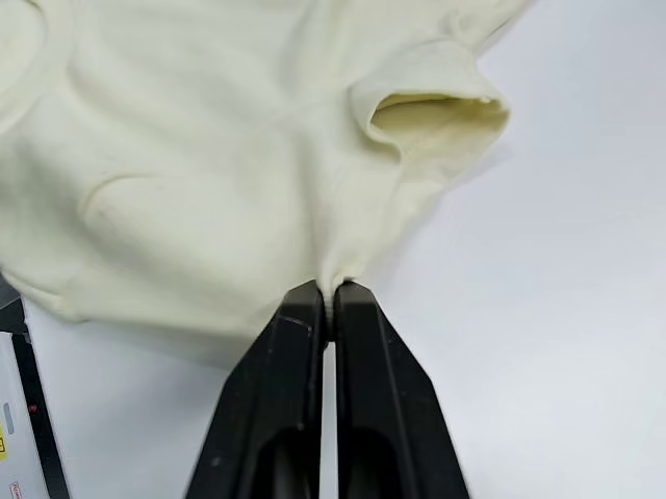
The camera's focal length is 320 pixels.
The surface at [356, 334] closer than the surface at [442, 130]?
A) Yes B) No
A
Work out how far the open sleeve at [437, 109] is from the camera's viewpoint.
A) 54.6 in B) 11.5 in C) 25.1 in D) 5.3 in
D
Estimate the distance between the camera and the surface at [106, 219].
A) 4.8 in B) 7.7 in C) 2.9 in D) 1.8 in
A
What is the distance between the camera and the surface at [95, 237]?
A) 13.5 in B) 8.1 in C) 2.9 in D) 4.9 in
D
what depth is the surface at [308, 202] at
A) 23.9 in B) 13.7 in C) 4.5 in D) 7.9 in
C
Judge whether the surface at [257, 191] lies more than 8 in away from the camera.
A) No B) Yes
A
